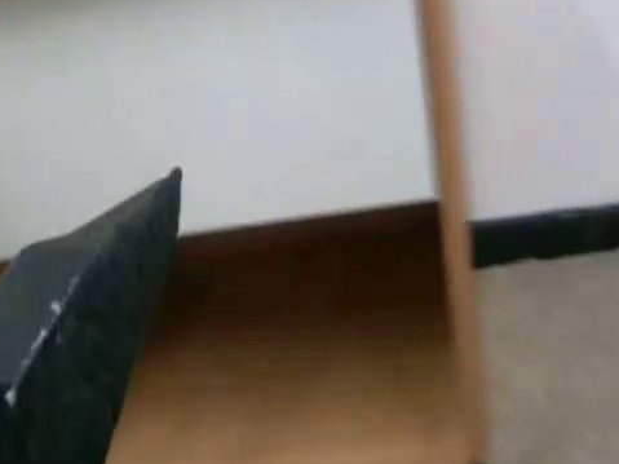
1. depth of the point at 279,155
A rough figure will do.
roughly 41 cm
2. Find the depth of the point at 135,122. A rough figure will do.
roughly 41 cm
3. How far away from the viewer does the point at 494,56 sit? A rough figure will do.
roughly 68 cm
